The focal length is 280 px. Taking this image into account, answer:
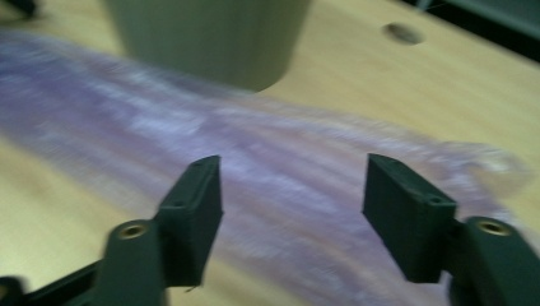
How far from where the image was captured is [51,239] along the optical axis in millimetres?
148

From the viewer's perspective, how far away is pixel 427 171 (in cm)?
21.9

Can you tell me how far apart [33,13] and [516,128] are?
46.9 centimetres

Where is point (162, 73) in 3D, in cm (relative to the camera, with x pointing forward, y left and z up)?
(21.6, 8.3, 6.2)

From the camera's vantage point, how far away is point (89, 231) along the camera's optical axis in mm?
153

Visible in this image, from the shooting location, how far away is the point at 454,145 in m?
0.24

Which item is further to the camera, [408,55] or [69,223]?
[408,55]

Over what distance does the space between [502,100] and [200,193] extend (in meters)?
0.36

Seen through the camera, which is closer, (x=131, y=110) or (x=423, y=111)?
(x=131, y=110)

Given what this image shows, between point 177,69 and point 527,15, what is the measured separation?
1964mm

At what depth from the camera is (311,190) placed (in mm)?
192

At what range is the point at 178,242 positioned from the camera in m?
0.07

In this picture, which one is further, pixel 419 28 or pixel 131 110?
pixel 419 28

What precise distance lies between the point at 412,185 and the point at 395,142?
17.1cm

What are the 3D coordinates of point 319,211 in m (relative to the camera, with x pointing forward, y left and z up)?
(0.183, -0.033, -0.038)

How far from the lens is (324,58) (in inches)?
11.56

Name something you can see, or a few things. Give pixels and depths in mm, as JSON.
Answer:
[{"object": "bin", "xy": [210, 38], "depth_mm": 188}, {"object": "bag", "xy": [287, 158], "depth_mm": 205}]

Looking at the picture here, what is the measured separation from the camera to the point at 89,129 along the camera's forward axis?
7.59 inches
